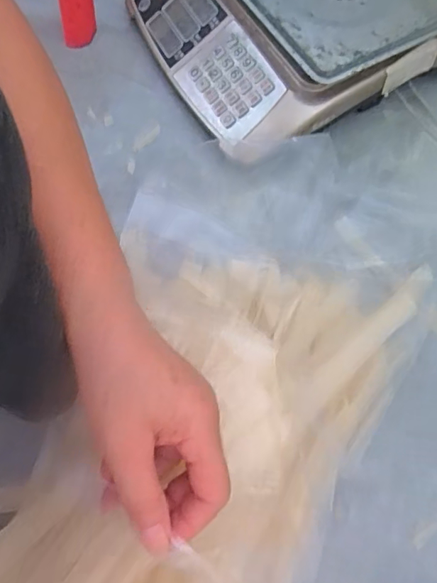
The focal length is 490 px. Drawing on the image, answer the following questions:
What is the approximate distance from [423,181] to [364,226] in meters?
0.10

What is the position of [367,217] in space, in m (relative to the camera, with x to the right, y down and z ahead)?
(0.161, -0.084, 0.536)

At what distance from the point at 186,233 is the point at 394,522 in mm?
317

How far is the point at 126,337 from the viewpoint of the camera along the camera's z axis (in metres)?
0.27

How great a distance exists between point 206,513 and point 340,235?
1.090ft

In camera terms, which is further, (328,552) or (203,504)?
(328,552)

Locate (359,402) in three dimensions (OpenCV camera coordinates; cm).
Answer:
(12.1, 9.1, 45.7)

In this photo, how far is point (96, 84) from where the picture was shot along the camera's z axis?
2.102 feet

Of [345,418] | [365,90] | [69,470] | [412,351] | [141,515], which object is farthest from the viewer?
[365,90]

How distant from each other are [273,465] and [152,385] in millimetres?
110

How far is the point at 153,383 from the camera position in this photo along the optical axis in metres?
0.27

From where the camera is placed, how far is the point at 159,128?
606 mm

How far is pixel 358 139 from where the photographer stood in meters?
0.60

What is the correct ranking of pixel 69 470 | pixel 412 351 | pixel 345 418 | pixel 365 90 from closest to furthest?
1. pixel 69 470
2. pixel 345 418
3. pixel 412 351
4. pixel 365 90

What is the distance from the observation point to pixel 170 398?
0.27 meters

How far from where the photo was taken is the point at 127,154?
22.84 inches

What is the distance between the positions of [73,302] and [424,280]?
38.8 centimetres

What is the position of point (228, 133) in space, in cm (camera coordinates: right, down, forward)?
(1.2, -19.3, 56.7)

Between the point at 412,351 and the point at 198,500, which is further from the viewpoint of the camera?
the point at 412,351

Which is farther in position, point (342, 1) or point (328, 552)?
point (342, 1)

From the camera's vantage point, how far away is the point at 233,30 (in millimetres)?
561

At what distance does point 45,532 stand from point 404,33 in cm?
57.9

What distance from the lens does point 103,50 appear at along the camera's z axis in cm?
65.5
